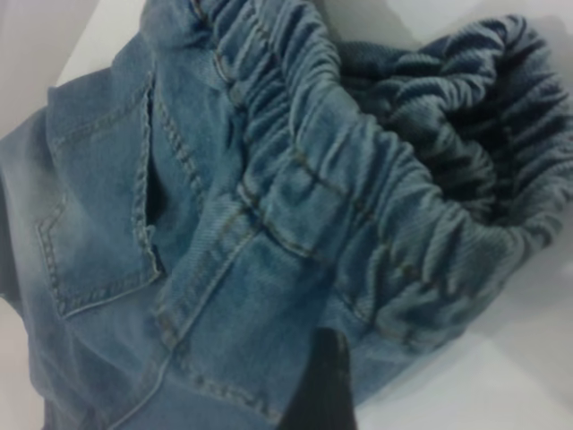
The range from the camera to the spot at pixel (88, 213) is 30.0cm.
Seen from the camera, the spot at pixel (269, 45) lies at a depth of 18.7cm.
Of the spot at pixel (68, 125) and the spot at pixel (557, 357), the one in front from the camera's view is the spot at pixel (557, 357).
From the viewpoint of this photo, the spot at pixel (80, 237) is 30.5cm away.
The spot at pixel (40, 210) sits 33.6cm from the camera.
The depth at the spot at pixel (378, 148) is 15.3cm.
The direct distance between the spot at pixel (80, 237) and the spot at pixel (68, 125) works out to 6.7cm.
Measured in 3D, the distance from the spot at pixel (378, 148) to the spot at pixel (40, 210) is 25.3cm.
